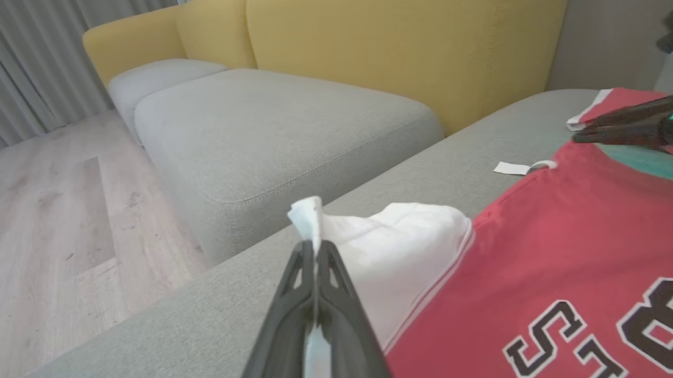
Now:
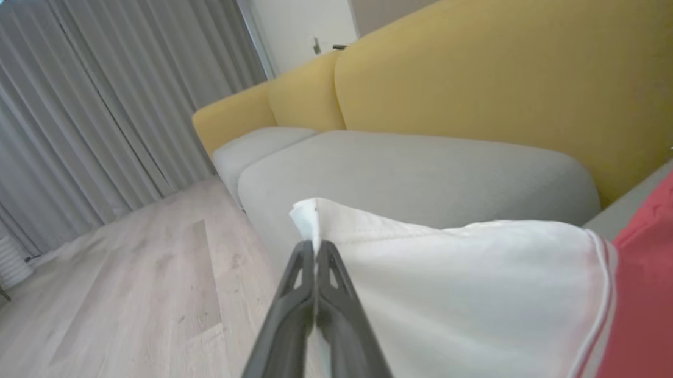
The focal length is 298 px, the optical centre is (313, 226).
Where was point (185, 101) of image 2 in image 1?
[75, 18]
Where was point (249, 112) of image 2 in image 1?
[154, 39]
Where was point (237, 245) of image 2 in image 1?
[136, 184]
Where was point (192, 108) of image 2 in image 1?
[83, 27]
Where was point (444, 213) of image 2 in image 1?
[317, 142]
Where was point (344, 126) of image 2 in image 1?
[255, 65]
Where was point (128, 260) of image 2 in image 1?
[4, 199]
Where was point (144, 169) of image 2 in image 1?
[21, 95]
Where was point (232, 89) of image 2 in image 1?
[134, 8]
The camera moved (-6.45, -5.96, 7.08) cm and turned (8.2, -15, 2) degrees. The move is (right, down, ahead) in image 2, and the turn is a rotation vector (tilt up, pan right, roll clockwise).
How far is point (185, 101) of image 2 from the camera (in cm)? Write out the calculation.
Match in image 1: (75, 18)
Lens distortion: too large to triangulate
Depth ≈ 301.2 cm
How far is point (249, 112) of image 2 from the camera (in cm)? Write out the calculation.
Match in image 1: (154, 39)
Lens distortion: small
Without the rotation = (154, 39) rotated by (-8.2, 15, -2) degrees = (246, 111)
Parallax in x = 246 - 249 = -3 px, too small to triangulate
Depth ≈ 247.5 cm
